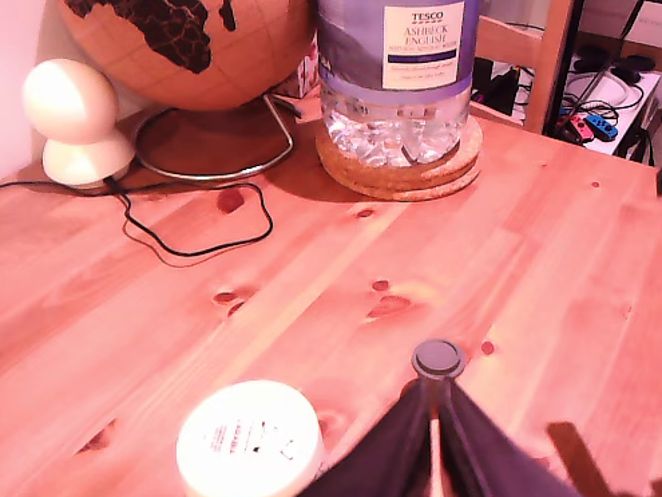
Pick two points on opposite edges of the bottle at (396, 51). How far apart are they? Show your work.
True size ≈ 14.4 cm
Edges: (320, 51), (474, 51)
Size in pixels = 474 - 320 = 154 px
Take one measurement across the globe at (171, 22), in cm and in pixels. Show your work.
True size ≈ 21.6 cm
Edges: (66, 22), (313, 22)
Size in pixels = 313 - 66 = 247 px
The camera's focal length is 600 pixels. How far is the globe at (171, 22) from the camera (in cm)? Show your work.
Distance from the camera = focal length * true size / size in pixels = 600 * 21.6 / 247 = 52.5 cm
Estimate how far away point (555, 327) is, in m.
0.507
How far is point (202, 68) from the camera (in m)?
0.548
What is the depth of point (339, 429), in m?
0.424
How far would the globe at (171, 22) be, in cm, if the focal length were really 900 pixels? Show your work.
Distance from the camera = focal length * true size / size in pixels = 900 * 21.6 / 247 = 78.7 cm
